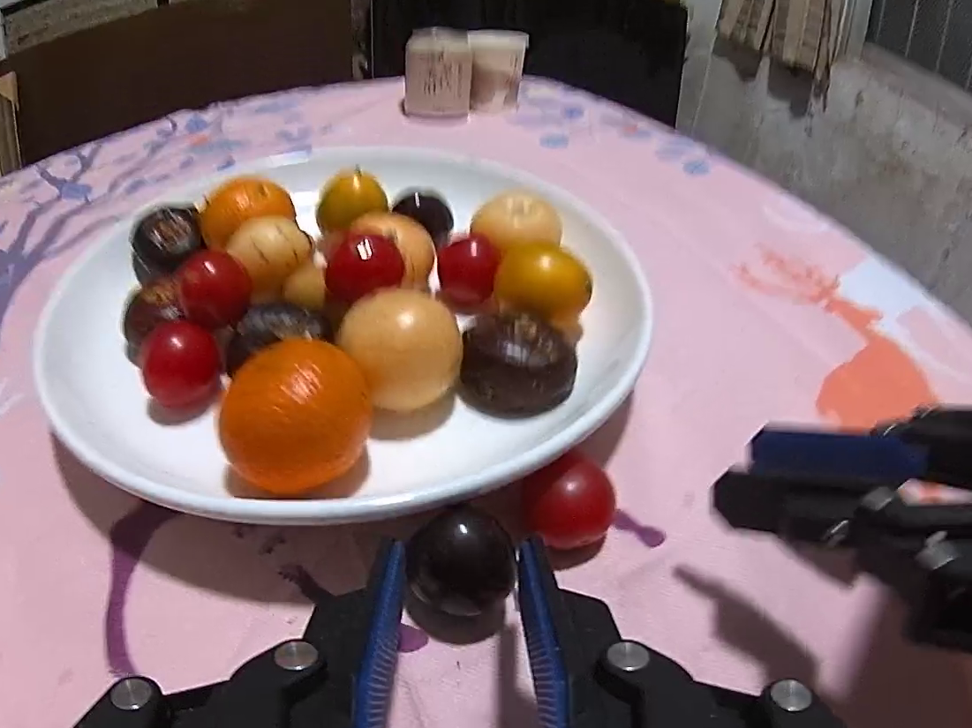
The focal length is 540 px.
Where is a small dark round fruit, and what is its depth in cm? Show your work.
Position in the image: (461, 561)
Edge pixels: (457, 617), (464, 505)
Size in the image = √((464 - 457)² + (617 - 505)²) = 112 px
Physical size ≈ 2.9 cm
Distance from the camera = focal length × physical size / size in the image = 540 × 2.9 / 112 = 14.0 cm
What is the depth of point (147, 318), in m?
0.19
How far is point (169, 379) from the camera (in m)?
0.17
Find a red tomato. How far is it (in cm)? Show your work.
Position in the image: (569, 502)
Edge pixels: (528, 529), (609, 480)
Size in the image = √((609 - 528)² + (529 - 480)²) = 95 px
Physical size ≈ 2.8 cm
Distance from the camera = focal length × physical size / size in the image = 540 × 2.8 / 95 = 15.9 cm
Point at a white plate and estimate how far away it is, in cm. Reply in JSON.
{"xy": [93, 418], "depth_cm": 15.6}
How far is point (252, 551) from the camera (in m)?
0.15
